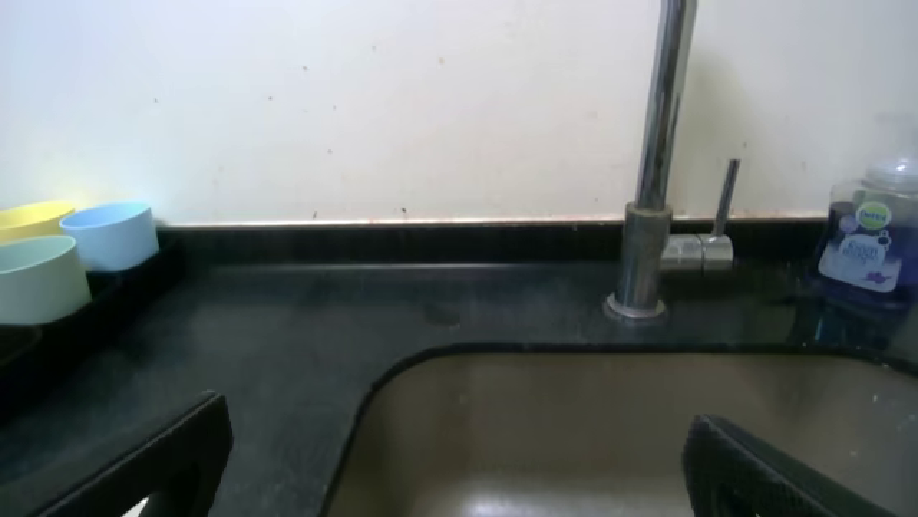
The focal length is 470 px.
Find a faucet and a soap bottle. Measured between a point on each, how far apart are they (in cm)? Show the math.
Faucet: pixel (654, 250), depth: about 39.6 cm
Soap bottle: pixel (865, 264), depth: about 43.0 cm
Offset in the image plane: about 21.0 cm
Depth offset = 43.0 - 39.6 = 3.4 cm
Total distance = sqrt(offset in the image plane^2 + depth offset^2) = sqrt(21.0^2 + 3.4^2) = 21.3 cm
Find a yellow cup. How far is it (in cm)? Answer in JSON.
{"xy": [30, 220], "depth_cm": 49.8}
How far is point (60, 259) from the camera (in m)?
0.39
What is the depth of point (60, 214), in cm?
49.1
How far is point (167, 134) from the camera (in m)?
0.49
